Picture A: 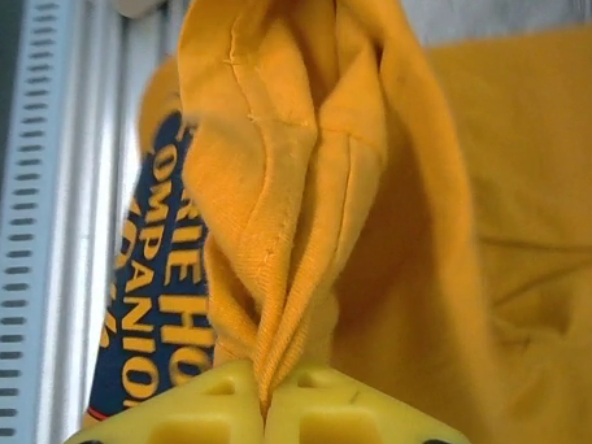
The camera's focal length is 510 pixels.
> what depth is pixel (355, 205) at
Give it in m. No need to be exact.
~0.10m.
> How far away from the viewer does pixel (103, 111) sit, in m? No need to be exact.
~0.35m.
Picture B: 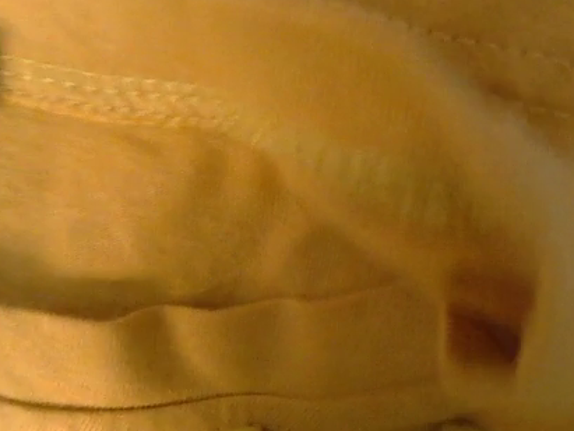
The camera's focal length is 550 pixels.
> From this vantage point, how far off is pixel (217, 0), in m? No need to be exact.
~0.08m.
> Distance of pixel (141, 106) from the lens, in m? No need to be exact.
~0.09m.
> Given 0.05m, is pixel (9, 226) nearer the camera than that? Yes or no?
No.
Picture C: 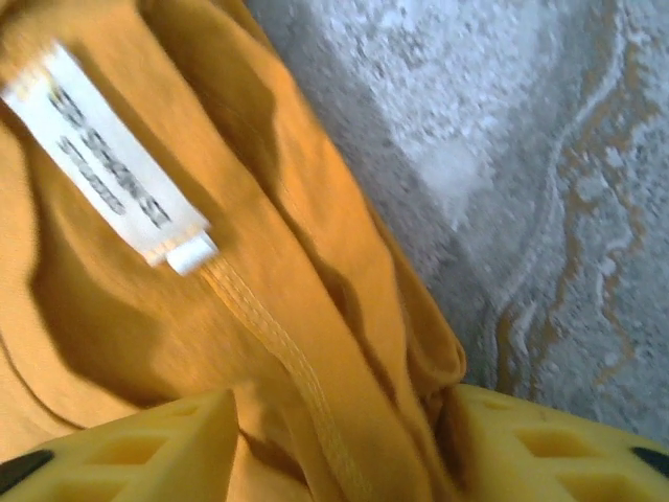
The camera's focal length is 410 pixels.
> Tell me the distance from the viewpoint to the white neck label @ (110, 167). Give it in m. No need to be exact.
~0.08m.
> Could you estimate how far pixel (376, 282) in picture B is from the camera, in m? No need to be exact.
~0.08m.
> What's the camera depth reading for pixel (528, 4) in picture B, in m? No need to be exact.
~0.07m.
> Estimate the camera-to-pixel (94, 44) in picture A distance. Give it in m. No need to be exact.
~0.36m.
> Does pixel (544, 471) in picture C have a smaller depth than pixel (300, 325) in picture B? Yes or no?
Yes.
